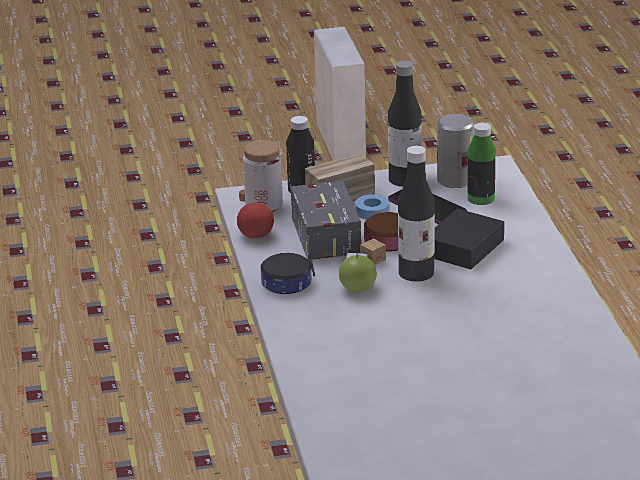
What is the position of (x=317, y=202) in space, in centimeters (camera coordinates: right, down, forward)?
(-0.4, -6.5, 331.3)

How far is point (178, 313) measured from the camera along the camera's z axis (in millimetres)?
4385

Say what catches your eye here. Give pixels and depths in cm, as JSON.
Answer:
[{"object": "bottle", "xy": [402, 123], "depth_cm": 343.0}, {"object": "jar", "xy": [263, 174], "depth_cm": 337.4}]

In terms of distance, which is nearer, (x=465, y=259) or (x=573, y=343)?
(x=573, y=343)

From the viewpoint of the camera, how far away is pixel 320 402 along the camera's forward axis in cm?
289.4

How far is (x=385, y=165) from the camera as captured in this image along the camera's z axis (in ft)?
16.413

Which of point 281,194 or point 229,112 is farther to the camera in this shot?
point 229,112

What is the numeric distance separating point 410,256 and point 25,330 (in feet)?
4.698

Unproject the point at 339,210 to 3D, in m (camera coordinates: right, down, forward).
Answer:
(0.033, -0.051, 3.286)

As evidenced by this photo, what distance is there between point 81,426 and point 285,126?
4.792 ft

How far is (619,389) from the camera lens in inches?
114.33

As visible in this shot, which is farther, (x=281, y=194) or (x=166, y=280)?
(x=166, y=280)

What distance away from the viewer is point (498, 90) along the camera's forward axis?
5.385m

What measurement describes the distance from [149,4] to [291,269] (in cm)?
297.5

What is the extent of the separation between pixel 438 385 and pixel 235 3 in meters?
3.243

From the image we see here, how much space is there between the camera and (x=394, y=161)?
11.402 feet

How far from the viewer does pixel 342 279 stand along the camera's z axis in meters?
3.152

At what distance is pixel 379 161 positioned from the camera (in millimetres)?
5023
